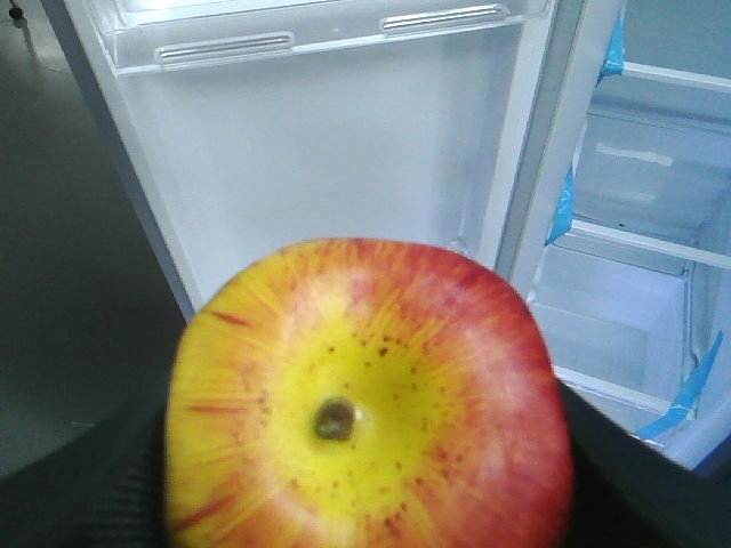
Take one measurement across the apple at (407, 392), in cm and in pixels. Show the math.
Actual span ≈ 6.0 cm
Endpoints: (169, 392), (557, 392)
Span in pixels = 557 − 169 = 388 px
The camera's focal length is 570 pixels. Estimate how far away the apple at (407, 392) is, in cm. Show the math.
Depth = focal length × actual span ÷ span in pixels = 570 × 6.0 ÷ 388 = 8.8 cm
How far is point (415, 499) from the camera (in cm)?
8.8
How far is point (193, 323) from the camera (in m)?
0.095
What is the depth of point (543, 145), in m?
0.521
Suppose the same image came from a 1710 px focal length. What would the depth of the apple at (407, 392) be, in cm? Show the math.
Depth = focal length × actual span ÷ span in pixels = 1710 × 6.0 ÷ 388 = 26.4 cm
